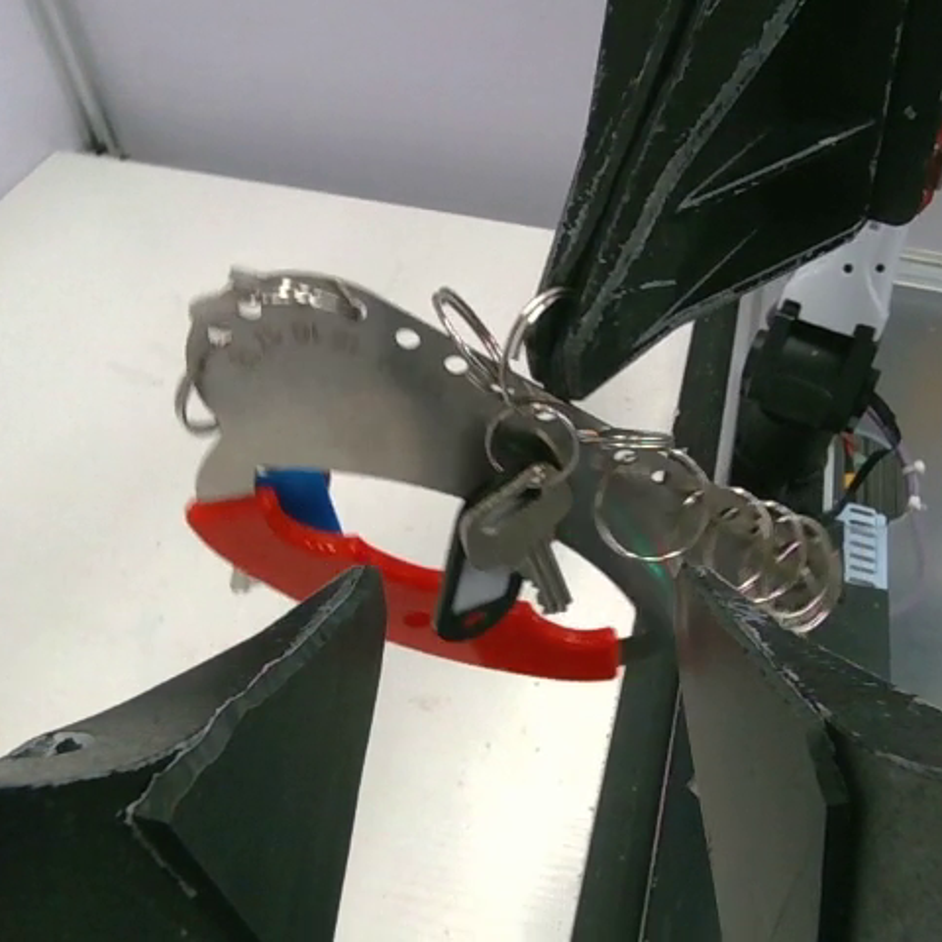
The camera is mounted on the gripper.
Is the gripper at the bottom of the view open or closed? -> It is open.
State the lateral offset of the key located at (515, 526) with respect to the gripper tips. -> Left by 0.4 centimetres
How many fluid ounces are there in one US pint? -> 16 US fluid ounces
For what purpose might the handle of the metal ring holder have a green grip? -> The grip on the handle is red rather than green, and it likely makes the holder easier to carry.
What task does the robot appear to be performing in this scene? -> The robot appears to be handling a metal key holder that carries rings and keys.
